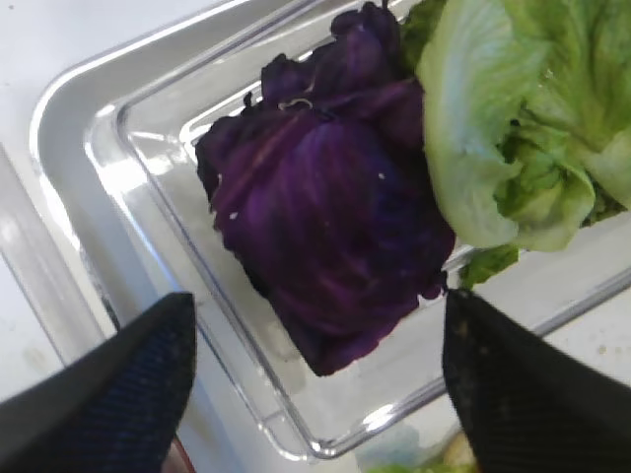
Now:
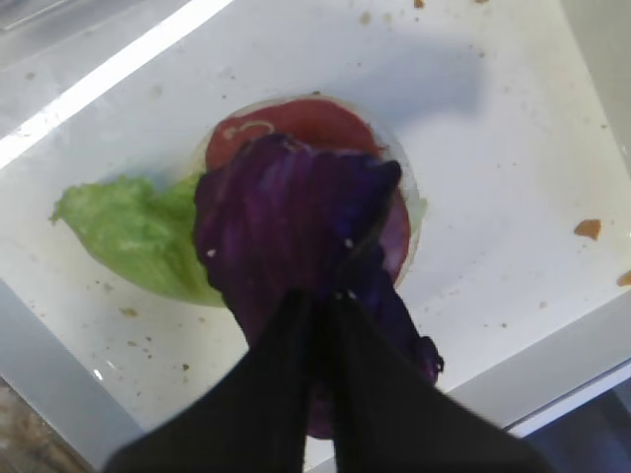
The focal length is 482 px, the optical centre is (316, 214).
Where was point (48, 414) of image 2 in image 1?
out of view
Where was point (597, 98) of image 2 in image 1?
out of view
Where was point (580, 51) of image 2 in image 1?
out of view
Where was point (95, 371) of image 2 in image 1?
out of view
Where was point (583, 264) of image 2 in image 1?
out of view
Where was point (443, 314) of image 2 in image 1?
out of view
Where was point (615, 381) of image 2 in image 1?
out of view
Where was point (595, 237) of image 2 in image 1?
out of view
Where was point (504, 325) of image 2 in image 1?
out of view
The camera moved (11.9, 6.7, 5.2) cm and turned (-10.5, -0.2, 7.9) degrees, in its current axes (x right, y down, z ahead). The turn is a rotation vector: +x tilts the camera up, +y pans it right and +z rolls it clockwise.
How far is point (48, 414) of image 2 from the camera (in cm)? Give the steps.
In image 1: out of view, so can't triangulate
Estimated depth ≈ 18.6 cm
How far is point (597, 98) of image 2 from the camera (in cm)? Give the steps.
In image 1: out of view, so can't triangulate
Estimated depth ≈ 18.7 cm
